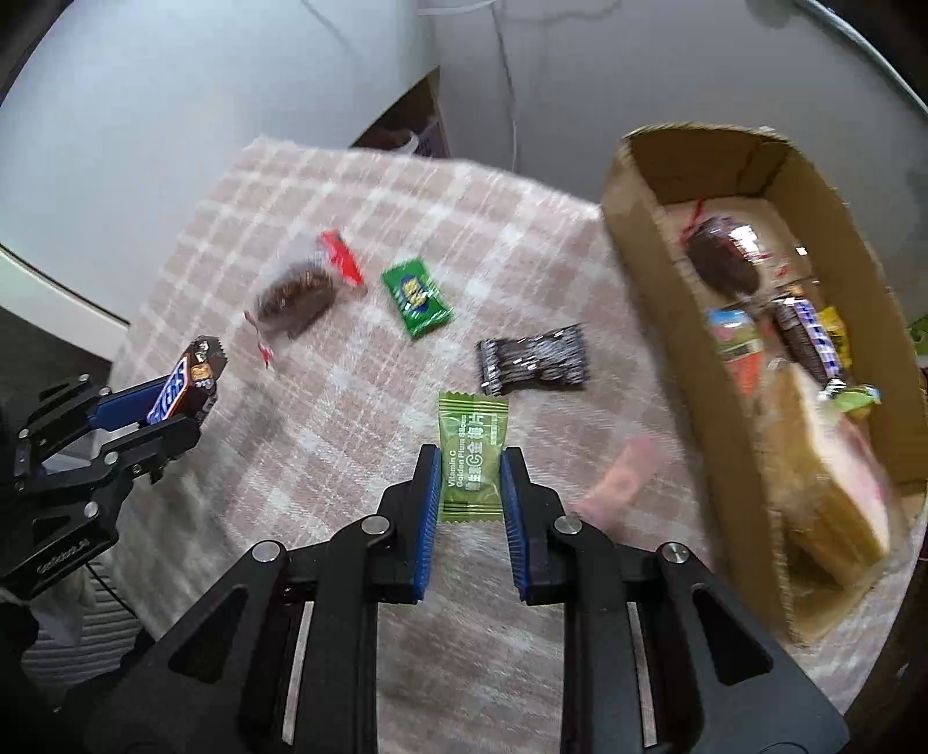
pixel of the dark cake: x=296, y=290
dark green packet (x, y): x=418, y=299
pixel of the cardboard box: x=667, y=302
